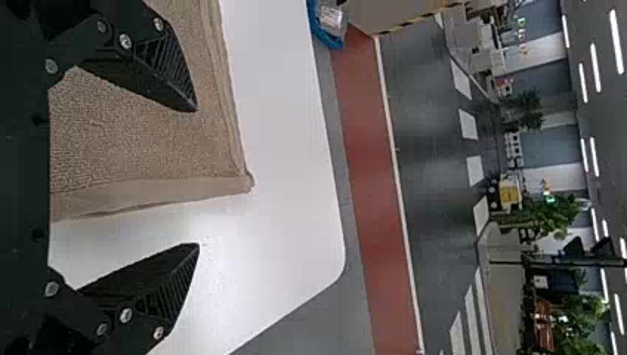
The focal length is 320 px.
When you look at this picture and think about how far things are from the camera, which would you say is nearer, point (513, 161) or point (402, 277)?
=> point (402, 277)
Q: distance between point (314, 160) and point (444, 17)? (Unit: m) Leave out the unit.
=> 6.61
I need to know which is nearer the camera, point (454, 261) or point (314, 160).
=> point (314, 160)
